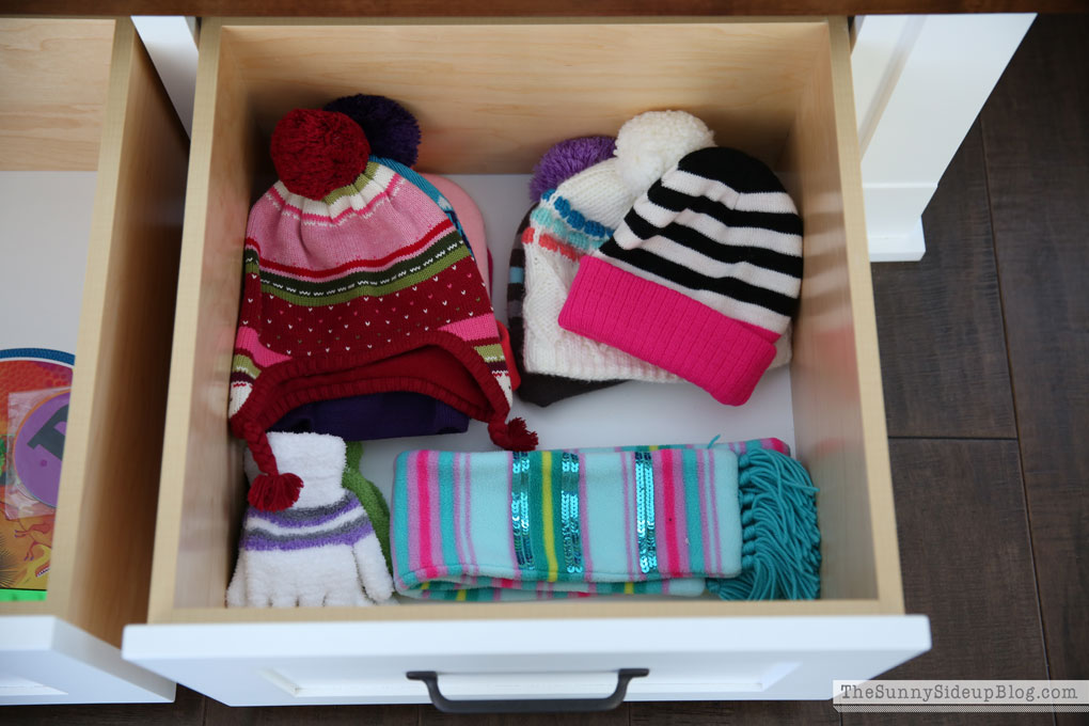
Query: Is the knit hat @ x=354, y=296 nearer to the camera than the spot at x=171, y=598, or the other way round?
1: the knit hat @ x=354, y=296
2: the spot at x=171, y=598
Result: 2
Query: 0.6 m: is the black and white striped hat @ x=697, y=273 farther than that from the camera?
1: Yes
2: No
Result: 1
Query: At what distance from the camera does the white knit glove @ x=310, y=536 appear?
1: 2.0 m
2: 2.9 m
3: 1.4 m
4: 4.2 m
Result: 3
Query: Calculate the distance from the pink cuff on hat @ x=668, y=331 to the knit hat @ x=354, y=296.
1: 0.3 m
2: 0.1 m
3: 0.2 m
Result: 1
